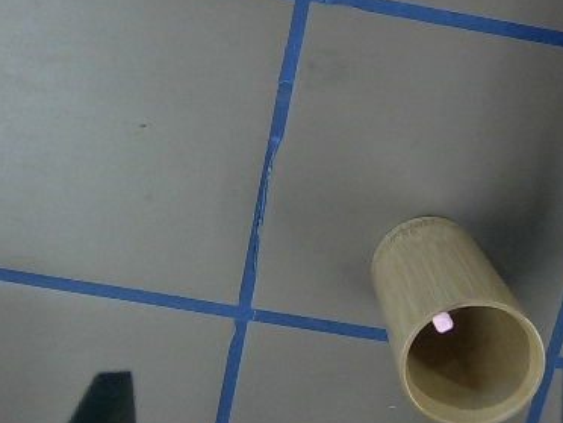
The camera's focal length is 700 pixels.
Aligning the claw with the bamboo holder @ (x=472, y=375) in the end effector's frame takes 10.1cm to the right and 12.7cm down.
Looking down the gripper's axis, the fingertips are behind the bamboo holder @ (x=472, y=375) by 27.0cm.
